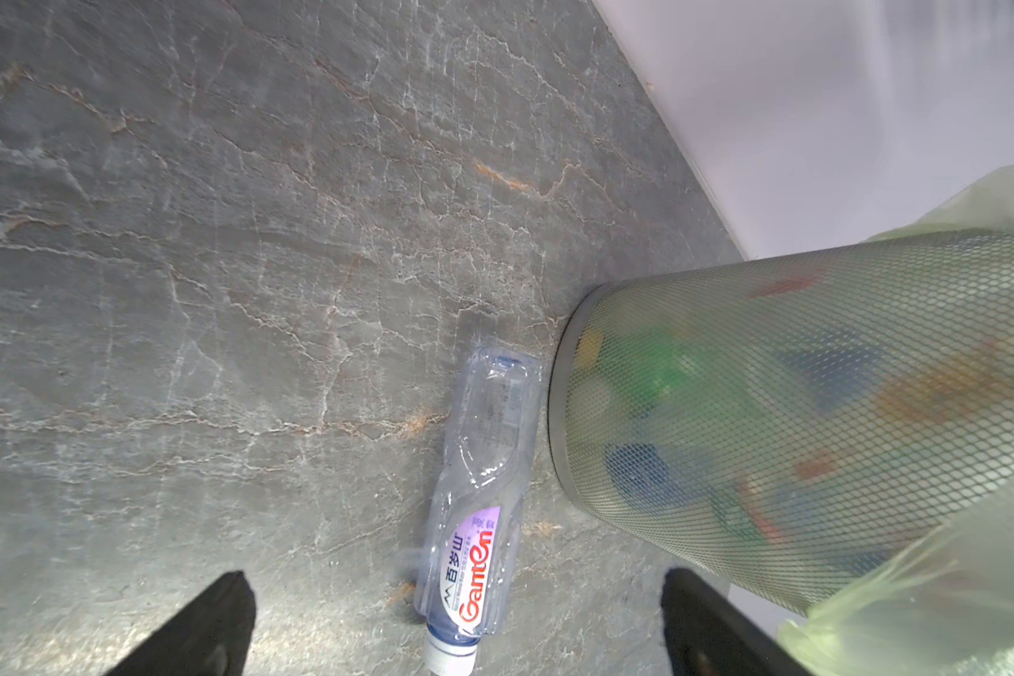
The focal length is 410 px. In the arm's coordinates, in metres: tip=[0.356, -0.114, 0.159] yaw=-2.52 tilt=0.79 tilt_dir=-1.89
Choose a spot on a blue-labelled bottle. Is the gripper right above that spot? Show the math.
Blue-labelled bottle: at (471, 532)
Spot straight below the gripper: (258, 465)
Gap right in the image ≈ 0.099 m
Gap up in the image ≈ -0.042 m
Image right, in the arm's axes = (cos(yaw), sin(yaw)) = (cos(-2.52), sin(-2.52)) = (-0.813, -0.582)
Image up, in the arm's axes = (-sin(yaw), cos(yaw)) = (0.582, -0.813)
Move = gap right × image right + gap up × image up = 0.099 × (-0.813, -0.582) + (-0.042) × (0.582, -0.813) = (-0.105, -0.023) m
New position = tip + move = (0.356, -0.114) + (-0.105, -0.023) = (0.251, -0.137) m
Length of the move = √((-0.105)² + (-0.023)²) = 0.107 m
Lined up (within 0.02 m)? 0.107 ≥ 0.02, so no
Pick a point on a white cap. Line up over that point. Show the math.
White cap: at (447, 660)
Spot straight below the gripper: (258, 465)
Gap right in the image ≈ 0.091 m
Gap up in the image ≈ -0.113 m
Image right, in the arm's axes = (cos(yaw), sin(yaw)) = (cos(-2.52), sin(-2.52)) = (-0.813, -0.582)
Image up, in the arm's axes = (-sin(yaw), cos(yaw)) = (0.582, -0.813)
Move = gap right × image right + gap up × image up = 0.091 × (-0.813, -0.582) + (-0.113) × (0.582, -0.813) = (-0.140, 0.039) m
New position = tip + move = (0.356, -0.114) + (-0.140, 0.039) = (0.216, -0.075) m
Length of the move = √((-0.140)² + 0.039²) = 0.145 m
Lined up before moving (within 0.02 m)? 0.145 ≥ 0.02, so no
